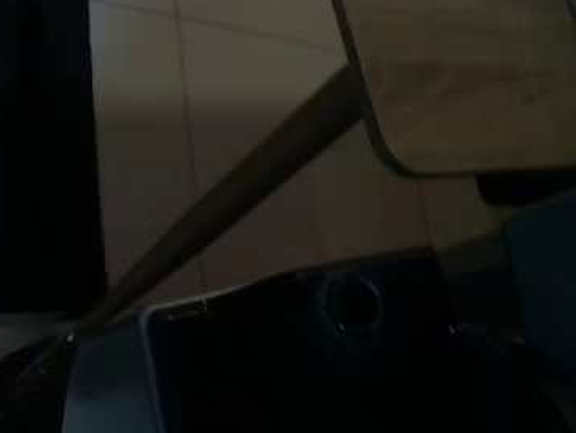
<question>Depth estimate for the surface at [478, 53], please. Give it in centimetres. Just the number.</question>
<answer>44.4</answer>
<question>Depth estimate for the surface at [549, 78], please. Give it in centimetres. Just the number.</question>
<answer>48.9</answer>
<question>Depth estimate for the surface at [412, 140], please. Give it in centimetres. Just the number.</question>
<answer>37.9</answer>
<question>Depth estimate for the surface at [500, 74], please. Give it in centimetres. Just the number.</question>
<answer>45.1</answer>
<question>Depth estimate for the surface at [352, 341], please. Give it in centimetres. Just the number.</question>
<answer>12.1</answer>
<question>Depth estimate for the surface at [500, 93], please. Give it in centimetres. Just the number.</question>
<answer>44.5</answer>
